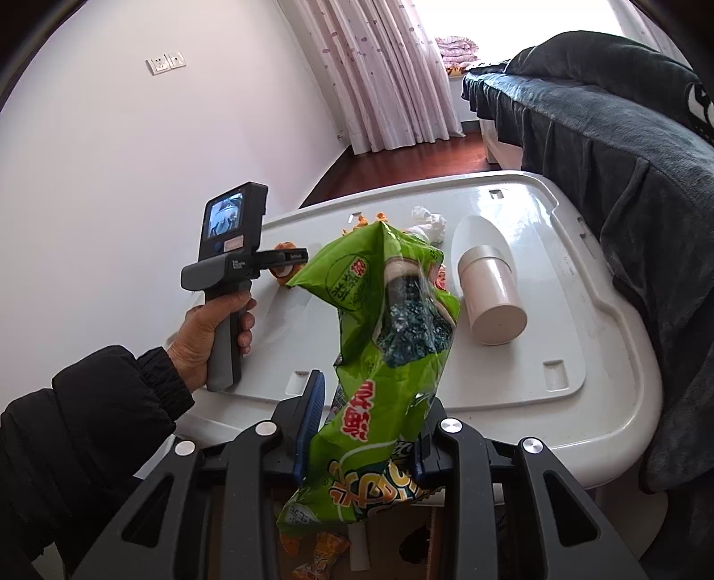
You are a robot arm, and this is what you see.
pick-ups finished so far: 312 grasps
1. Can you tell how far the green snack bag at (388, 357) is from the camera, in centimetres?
7.2 cm
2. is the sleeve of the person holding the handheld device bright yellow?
no, the sleeve is black.
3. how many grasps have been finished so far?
312 grasps
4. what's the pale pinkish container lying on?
the white table
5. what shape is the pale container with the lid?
roughly a cylinder
